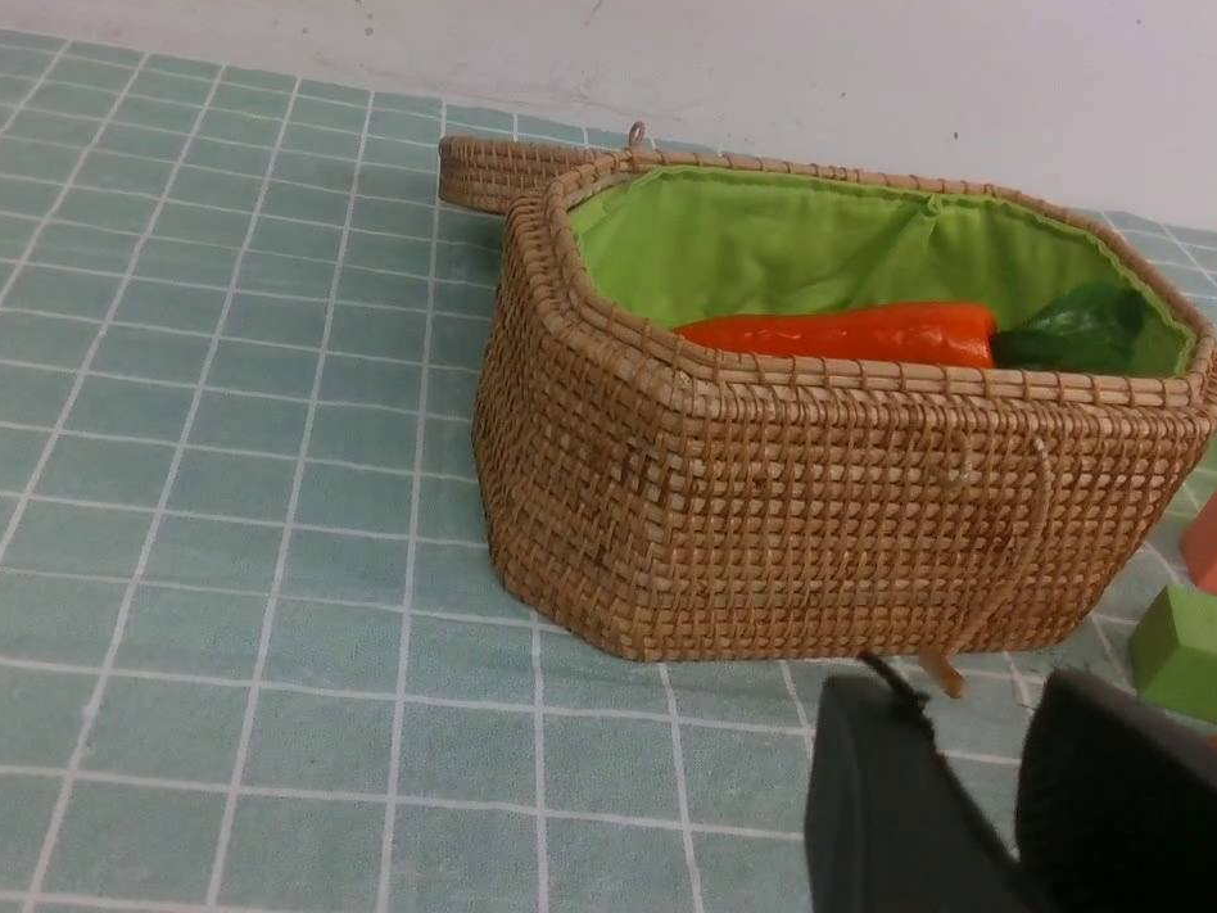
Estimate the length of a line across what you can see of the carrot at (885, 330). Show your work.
True span ≈ 11.9 cm
Edges: (692, 322), (993, 335)
Span in the image = √((993 - 692)² + (335 - 322)²) = 301 px
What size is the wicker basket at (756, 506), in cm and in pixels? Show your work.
True span ≈ 26.0 cm
Edges: (482, 375), (1201, 456)
Span in the image = √((1201 - 482)² + (456 - 375)²) = 724 px
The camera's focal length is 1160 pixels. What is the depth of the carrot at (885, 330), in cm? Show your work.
Depth = focal length · true span / span in the image = 1160 · 11.9 / 301 = 45.9 cm
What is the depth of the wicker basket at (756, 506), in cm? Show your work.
Depth = focal length · true span / span in the image = 1160 · 26.0 / 724 = 41.7 cm
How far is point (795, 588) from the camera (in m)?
0.411
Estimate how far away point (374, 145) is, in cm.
73.9
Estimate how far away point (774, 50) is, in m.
0.774
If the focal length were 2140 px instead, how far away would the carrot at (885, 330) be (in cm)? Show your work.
Depth = focal length · true span / span in the image = 2140 · 11.9 / 301 = 84.6 cm
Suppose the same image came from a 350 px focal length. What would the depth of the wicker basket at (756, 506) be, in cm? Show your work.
Depth = focal length · true span / span in the image = 350 · 26.0 / 724 = 12.6 cm
